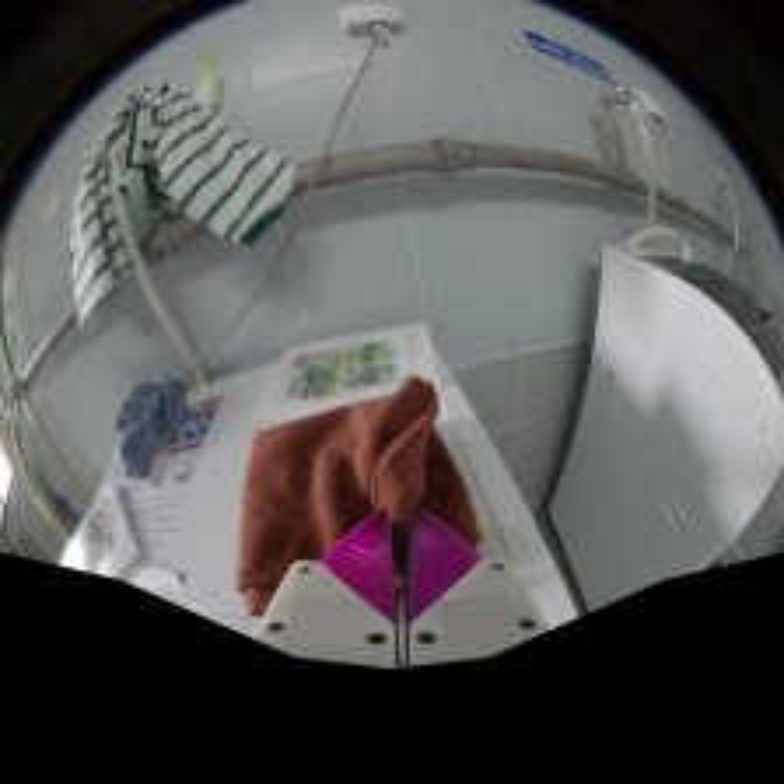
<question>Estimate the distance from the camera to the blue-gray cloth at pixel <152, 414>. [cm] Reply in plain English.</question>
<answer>It's 37.1 centimetres away.</answer>
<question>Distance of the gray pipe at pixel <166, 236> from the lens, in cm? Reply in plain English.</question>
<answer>The gray pipe at pixel <166, 236> sits about 28.4 centimetres away.</answer>
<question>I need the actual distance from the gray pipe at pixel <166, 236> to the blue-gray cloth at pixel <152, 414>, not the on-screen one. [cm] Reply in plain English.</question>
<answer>About 27.3 centimetres, straight-line.</answer>
